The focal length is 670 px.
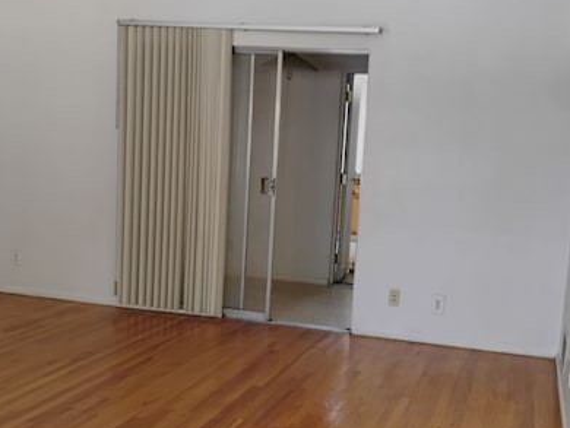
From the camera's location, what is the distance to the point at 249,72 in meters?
5.26

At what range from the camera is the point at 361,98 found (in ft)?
25.0

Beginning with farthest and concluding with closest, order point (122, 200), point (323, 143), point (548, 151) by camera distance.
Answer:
point (323, 143) > point (122, 200) > point (548, 151)

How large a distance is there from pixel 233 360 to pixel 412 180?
179 centimetres

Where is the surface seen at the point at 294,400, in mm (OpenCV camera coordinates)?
(51, 1007, 3563)

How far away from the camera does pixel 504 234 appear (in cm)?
459

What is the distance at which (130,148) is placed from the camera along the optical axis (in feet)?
17.5

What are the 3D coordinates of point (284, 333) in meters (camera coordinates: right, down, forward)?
(0.00, 0.89, 4.93)

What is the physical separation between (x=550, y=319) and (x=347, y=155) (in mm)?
2977

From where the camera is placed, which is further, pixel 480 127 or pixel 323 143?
pixel 323 143

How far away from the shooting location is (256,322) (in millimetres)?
5229

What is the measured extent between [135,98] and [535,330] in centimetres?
343

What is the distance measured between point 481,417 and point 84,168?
3.69 m

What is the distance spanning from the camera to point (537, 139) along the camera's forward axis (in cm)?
450

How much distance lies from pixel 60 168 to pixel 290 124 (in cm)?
228

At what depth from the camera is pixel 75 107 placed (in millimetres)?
5560

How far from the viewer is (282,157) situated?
687cm

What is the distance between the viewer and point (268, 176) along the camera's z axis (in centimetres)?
622

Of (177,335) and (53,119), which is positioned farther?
(53,119)

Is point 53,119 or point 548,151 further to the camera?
point 53,119

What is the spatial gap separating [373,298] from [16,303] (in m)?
2.87

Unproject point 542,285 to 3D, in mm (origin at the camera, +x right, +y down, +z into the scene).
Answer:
(1793, 495, 4525)

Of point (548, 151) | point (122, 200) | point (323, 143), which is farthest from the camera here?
point (323, 143)
